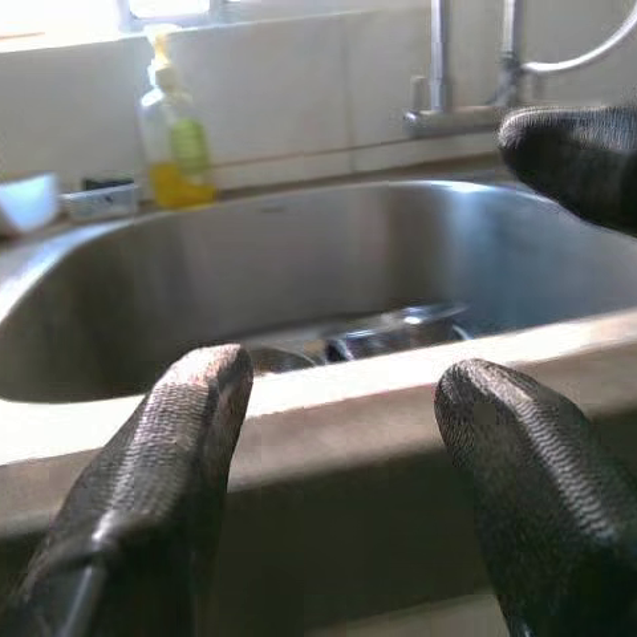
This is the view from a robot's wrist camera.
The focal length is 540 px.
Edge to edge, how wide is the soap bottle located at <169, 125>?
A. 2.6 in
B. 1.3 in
A.
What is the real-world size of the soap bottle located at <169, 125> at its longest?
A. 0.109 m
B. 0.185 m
B.
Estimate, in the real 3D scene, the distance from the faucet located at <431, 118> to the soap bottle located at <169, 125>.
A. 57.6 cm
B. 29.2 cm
B.
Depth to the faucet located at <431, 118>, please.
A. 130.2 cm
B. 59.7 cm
B.
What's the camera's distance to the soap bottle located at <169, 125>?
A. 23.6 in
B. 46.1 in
A.
